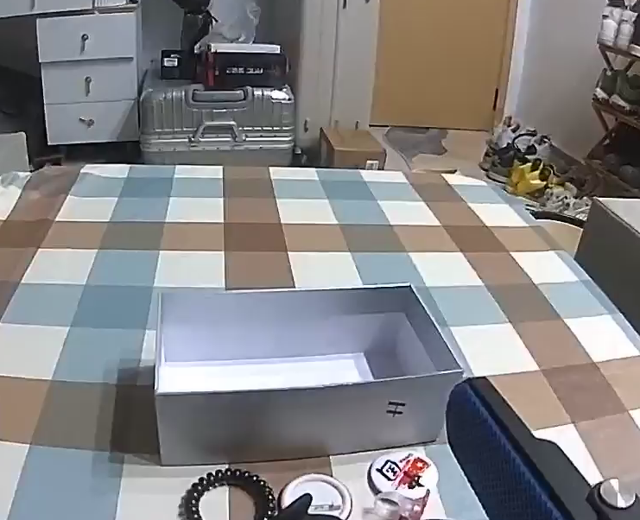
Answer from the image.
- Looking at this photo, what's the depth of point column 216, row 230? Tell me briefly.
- The depth at point column 216, row 230 is 55.9 cm.
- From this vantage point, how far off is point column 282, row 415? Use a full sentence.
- In this image, the depth of point column 282, row 415 is roughly 29.2 cm.
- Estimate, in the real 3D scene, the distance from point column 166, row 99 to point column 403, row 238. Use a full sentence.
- Going straight from point column 166, row 99 to point column 403, row 238 covers 113.2 cm.
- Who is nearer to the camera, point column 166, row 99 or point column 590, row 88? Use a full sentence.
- Weighing point column 166, row 99 against point column 590, row 88 for camera distance, the nearer is point column 166, row 99.
